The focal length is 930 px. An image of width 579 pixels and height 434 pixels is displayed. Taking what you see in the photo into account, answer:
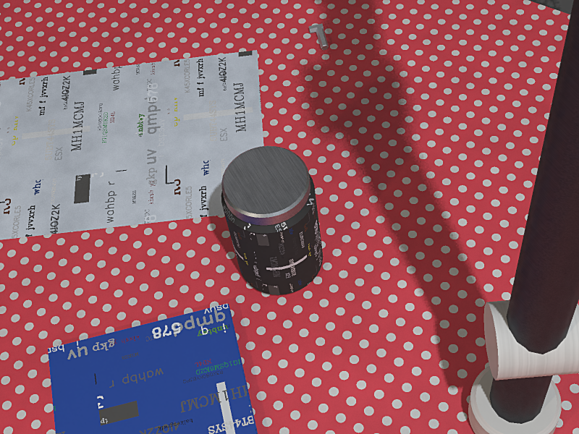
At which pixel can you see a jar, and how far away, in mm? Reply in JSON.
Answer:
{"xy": [273, 219], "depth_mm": 736}

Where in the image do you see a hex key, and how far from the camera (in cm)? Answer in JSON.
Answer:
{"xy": [320, 35], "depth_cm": 100.1}

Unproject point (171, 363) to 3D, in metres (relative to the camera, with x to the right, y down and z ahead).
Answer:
(-0.101, 0.126, 0.799)

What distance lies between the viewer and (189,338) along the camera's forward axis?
811mm

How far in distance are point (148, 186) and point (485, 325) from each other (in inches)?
15.57

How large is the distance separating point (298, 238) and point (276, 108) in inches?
9.16

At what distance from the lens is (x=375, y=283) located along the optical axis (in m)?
0.83

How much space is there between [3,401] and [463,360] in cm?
39.7

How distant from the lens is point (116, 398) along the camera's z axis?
30.95 inches

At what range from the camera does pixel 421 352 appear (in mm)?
794

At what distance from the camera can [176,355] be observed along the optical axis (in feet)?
2.63

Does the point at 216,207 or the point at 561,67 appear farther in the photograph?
the point at 216,207

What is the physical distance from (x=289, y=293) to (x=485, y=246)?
7.24 inches

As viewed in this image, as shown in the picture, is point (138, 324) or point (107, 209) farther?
point (107, 209)

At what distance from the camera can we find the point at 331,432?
0.76 m

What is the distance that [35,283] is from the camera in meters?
0.87

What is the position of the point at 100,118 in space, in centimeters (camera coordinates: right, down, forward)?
(-19.7, -10.2, 97.4)

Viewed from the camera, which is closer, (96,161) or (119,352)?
(119,352)

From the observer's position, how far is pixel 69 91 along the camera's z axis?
100.0 cm
